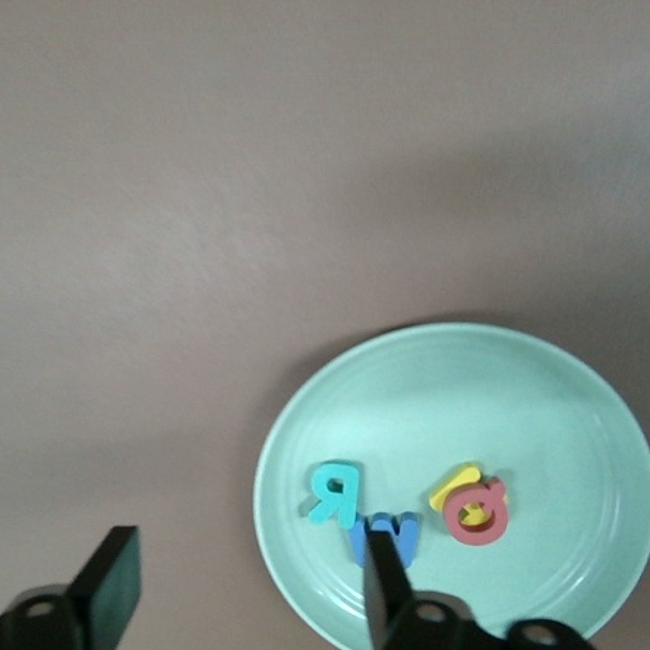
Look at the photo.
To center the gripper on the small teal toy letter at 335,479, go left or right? right
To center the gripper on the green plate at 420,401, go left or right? right
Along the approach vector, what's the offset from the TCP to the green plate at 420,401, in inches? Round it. approx. 5 in
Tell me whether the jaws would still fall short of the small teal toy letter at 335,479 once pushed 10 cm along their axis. yes
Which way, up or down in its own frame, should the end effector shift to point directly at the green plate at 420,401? up
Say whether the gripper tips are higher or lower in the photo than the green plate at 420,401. lower
